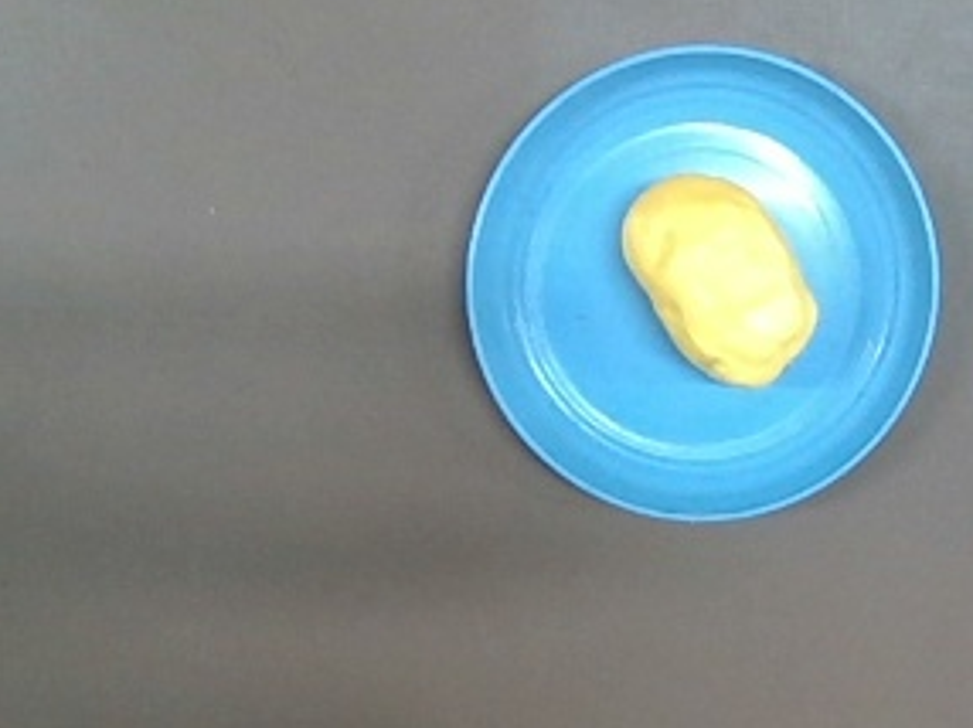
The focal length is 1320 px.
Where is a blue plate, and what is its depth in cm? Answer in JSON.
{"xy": [593, 382], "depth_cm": 57.4}
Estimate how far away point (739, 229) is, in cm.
51.6
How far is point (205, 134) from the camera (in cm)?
56.1
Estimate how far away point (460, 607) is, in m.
0.613
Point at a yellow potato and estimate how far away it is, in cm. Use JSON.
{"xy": [712, 263], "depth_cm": 51.6}
